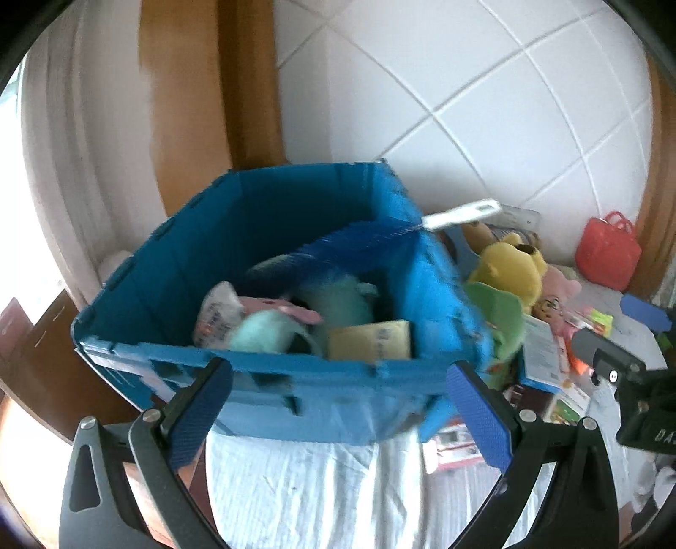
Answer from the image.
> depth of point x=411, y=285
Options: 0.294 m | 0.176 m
0.294 m
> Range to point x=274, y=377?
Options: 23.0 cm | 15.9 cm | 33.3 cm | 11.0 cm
15.9 cm
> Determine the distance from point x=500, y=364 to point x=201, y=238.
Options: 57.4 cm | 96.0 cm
57.4 cm
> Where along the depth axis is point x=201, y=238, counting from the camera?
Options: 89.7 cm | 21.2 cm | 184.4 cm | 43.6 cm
43.6 cm
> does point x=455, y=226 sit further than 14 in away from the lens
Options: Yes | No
Yes
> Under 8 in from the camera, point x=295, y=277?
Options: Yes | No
No
